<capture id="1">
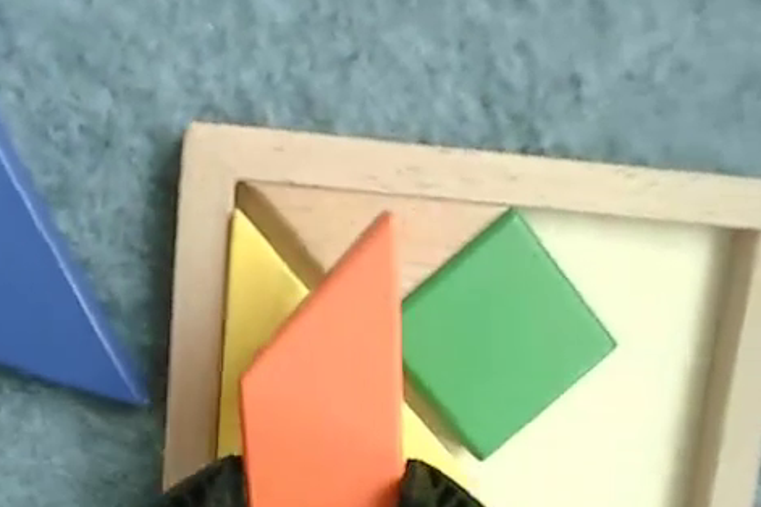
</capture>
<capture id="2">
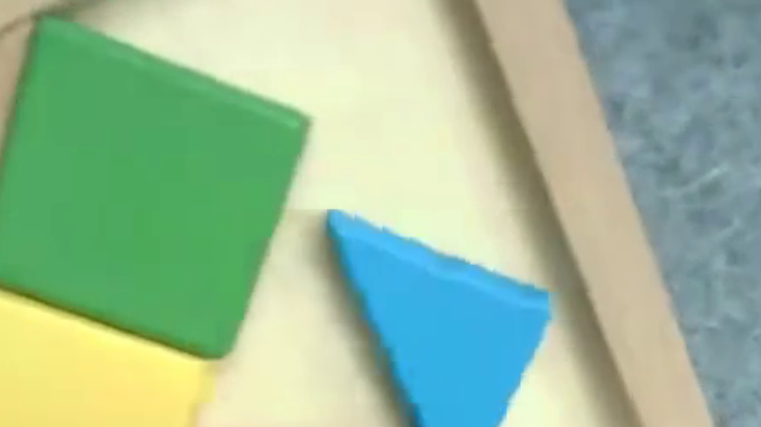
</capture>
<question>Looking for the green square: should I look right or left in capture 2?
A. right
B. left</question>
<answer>B. left</answer>
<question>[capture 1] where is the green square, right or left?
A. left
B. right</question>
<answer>B. right</answer>
